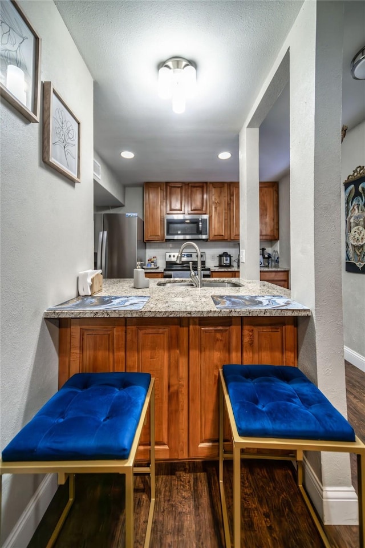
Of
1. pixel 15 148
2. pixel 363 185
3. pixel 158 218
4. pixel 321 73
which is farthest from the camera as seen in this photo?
pixel 158 218

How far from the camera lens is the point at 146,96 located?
1.97 m

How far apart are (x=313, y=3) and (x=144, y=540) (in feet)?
8.02

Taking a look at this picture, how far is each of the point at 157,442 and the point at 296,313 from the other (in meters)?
0.98

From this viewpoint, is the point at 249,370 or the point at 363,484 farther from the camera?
the point at 249,370

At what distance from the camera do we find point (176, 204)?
4.17 metres

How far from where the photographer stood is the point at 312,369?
3.81ft

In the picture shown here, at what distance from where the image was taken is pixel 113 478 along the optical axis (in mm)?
1256

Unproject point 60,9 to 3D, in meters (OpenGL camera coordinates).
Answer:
(-0.64, 1.39, -1.30)

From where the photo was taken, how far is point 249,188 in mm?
2414

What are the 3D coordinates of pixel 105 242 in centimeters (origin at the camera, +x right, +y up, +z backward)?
(-110, 45, -354)

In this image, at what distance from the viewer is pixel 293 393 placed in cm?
93

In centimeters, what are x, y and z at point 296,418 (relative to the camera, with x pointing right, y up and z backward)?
(36, -46, -79)

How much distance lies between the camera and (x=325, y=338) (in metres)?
1.14

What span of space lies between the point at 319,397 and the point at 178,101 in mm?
1975

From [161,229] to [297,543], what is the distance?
3.79 metres

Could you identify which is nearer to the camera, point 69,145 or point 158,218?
point 69,145

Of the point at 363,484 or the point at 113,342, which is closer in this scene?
the point at 363,484

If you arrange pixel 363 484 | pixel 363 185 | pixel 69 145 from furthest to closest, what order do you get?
pixel 363 185, pixel 69 145, pixel 363 484

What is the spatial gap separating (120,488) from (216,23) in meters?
2.47

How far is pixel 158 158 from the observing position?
3238mm

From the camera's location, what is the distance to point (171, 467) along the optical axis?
1.33 meters

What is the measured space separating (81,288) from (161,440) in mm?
966
